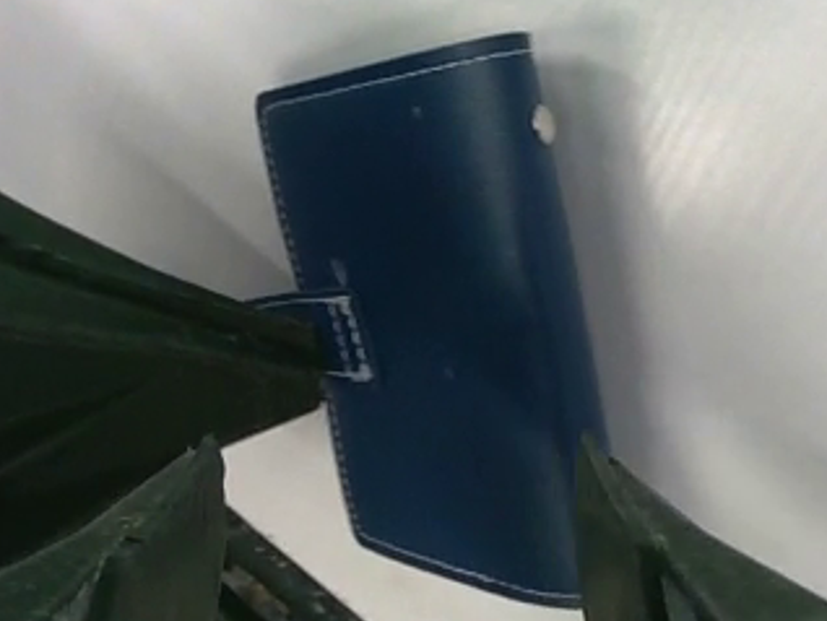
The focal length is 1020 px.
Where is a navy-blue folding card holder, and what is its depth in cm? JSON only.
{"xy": [412, 164], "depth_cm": 18.8}
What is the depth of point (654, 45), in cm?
18.2
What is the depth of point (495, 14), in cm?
19.6
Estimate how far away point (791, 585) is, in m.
0.09
